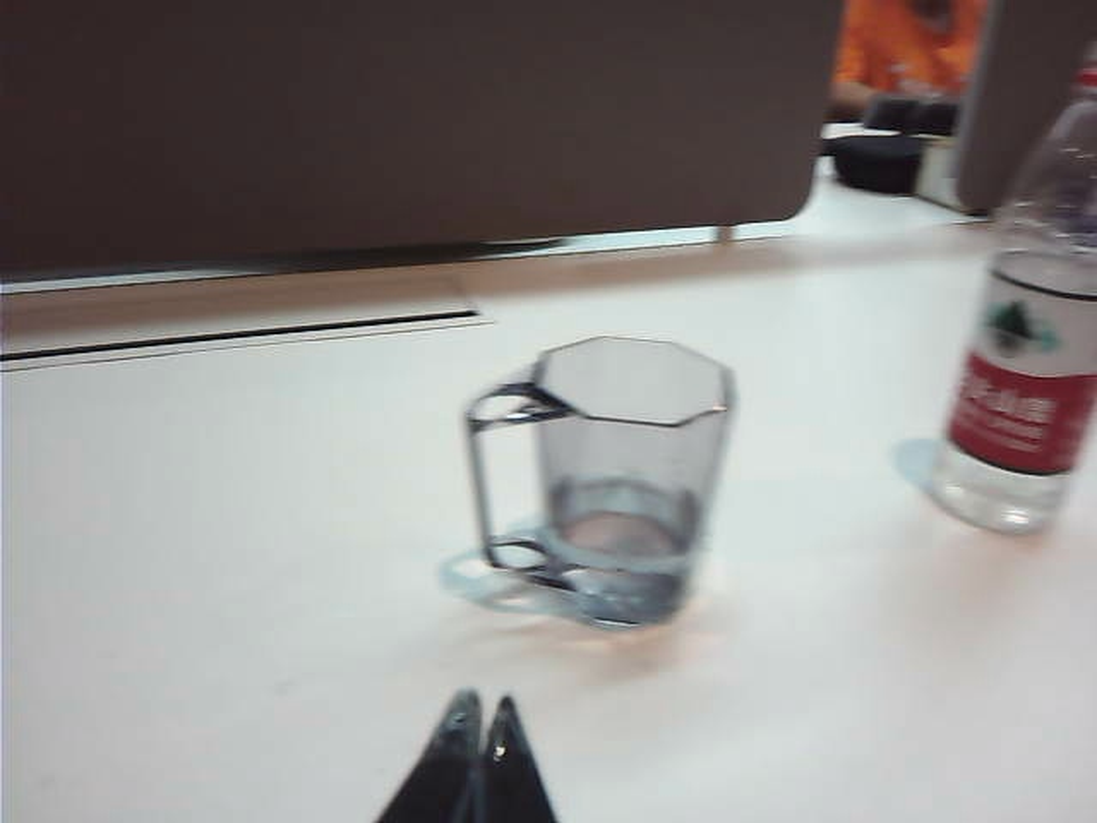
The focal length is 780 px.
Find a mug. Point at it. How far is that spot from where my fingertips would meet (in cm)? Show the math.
Where the fingertips would meet: at (486, 725), depth ≈ 9.5 cm
Mug: at (611, 561), depth ≈ 30.9 cm
Forward = object depth - fingertip depth = 30.9 - 9.5 = 21.4 cm
Right of the fingertips ≈ 2.8 cm
Down from the fingertips ≈ 2.1 cm
Distance = sqrt(forward^2 + right^2 + down^2) = sqrt(21.4^2 + 2.8^2 + 2.1^2) = 21.7 cm
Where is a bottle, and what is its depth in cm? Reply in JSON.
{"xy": [1025, 393], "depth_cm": 36.5}
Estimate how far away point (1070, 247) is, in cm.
33.6
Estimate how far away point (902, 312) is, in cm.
67.5
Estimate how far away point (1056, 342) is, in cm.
35.0
